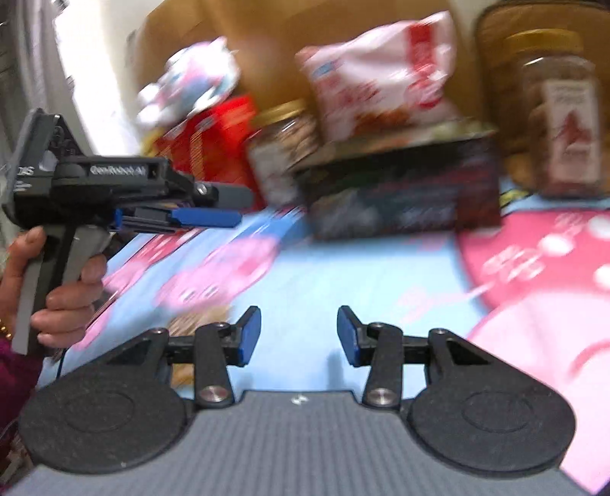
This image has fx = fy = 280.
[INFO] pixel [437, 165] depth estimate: 0.209 metres.
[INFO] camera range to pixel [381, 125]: 0.341 metres.
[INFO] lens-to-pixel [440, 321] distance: 0.158 metres.
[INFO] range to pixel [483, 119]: 0.319 metres.
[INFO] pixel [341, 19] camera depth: 0.337 metres.
